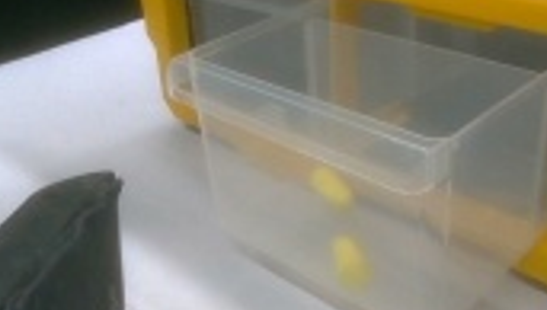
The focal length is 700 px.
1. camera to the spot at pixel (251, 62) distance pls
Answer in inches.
11.3
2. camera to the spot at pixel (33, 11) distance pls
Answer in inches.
22.9
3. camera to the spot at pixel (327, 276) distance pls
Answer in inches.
10.3
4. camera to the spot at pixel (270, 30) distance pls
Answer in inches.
11.5
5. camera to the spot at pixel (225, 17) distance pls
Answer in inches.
15.1
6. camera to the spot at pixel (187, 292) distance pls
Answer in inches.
11.9
